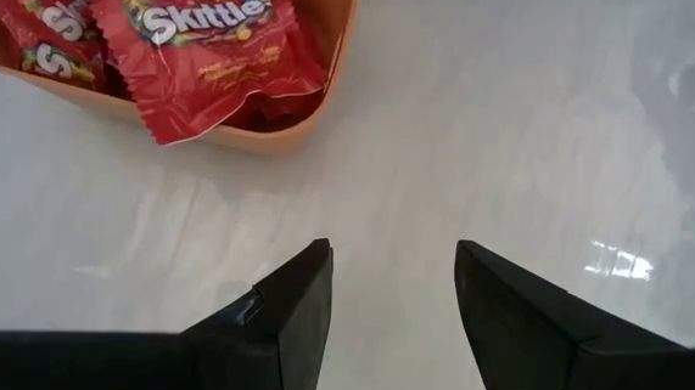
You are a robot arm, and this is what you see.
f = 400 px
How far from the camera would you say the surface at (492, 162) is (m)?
0.236 metres.
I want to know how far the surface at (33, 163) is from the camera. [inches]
8.0 inches.
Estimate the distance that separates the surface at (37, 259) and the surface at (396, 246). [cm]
18.3 centimetres.
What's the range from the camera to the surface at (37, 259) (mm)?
194 millimetres.
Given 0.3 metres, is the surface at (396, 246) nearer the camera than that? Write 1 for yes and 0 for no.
1
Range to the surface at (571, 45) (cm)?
26.0 centimetres.
